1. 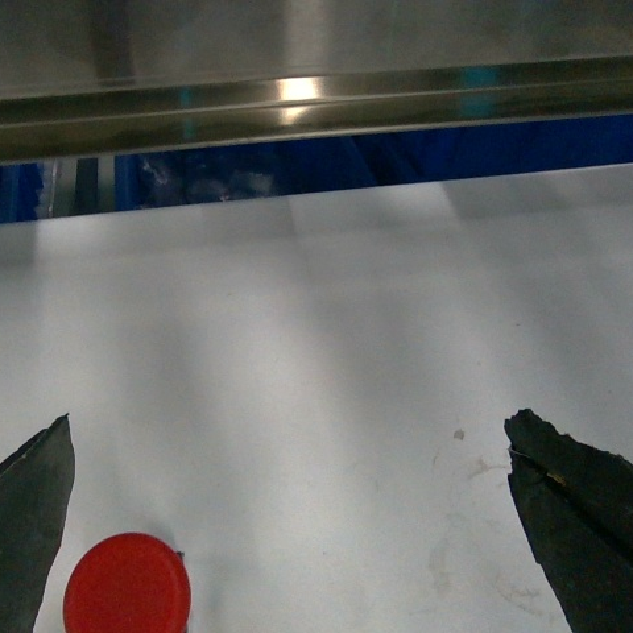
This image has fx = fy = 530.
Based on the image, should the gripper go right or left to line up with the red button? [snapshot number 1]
left
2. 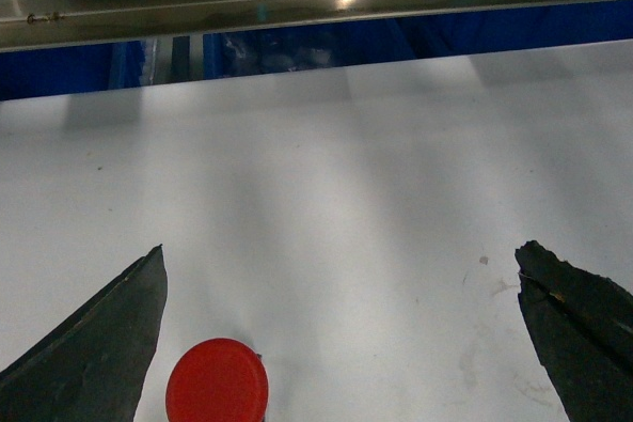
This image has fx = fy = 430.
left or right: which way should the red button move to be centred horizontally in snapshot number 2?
right
